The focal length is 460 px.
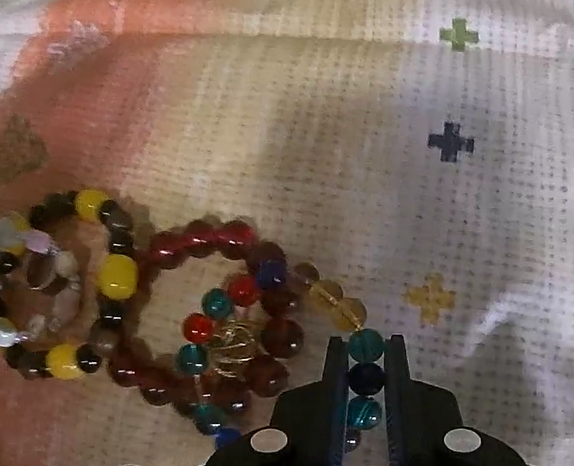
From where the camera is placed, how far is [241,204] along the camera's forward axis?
6.24 inches

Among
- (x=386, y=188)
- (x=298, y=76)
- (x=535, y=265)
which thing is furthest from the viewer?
(x=298, y=76)

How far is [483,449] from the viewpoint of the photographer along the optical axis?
0.070m

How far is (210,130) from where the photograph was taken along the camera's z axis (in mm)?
173

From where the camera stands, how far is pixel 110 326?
0.448 feet

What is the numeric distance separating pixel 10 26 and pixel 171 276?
21.5cm

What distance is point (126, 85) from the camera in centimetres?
19.1

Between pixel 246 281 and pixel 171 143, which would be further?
pixel 171 143

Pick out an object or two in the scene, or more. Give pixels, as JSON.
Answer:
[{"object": "multicoloured glass-bead bracelet", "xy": [224, 310]}]

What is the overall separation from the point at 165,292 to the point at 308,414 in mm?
80

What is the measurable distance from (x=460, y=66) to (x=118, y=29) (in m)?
0.166

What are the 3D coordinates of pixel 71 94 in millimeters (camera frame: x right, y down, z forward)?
(-105, -64, 195)

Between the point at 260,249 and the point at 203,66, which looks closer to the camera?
the point at 260,249

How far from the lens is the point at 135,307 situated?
0.152 meters

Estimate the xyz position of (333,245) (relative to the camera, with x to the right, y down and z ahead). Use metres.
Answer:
(0.015, 0.004, 0.147)

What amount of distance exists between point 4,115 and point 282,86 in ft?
0.482

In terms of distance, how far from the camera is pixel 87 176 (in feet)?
0.577

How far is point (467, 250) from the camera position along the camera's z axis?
5.36 inches
